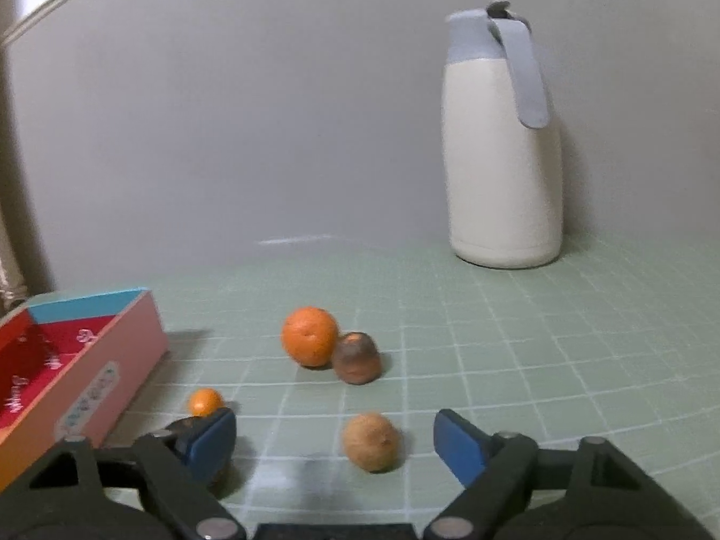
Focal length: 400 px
Question: If you measured both the white thermos jug and the brown fruit near (357, 358), which would turn out narrower?
Answer: brown fruit

Question: With respect to the camera, is the white thermos jug moved farther or closer when it's brought to the tan round fruit near (371, 441)?
Answer: closer

Question: Is the tan round fruit near (371, 441) too wide for gripper fingers that max out at 0.7 in? Write 1 for yes and 0 for no.
Answer: 1

Question: For a robot that picked up the white thermos jug, which way would it carry it to reach the box near (95, 385), left or right in the frame?
Answer: left

Question: Going by the picture alone, is the white thermos jug up or down from the brown fruit near (357, 358)? One word.
Answer: up

Question: Horizontal direction for moving the box near (95, 385) to the tan round fruit near (371, 441)? (left/right)
Answer: right

Question: From the camera's view, compared with the brown fruit near (357, 358), is the box near (95, 385) right or left?
Answer: left

Question: Which vertical direction in the image is the brown fruit near (357, 358) from the tan round fruit near (371, 441)? Answer up or down.
Answer: up

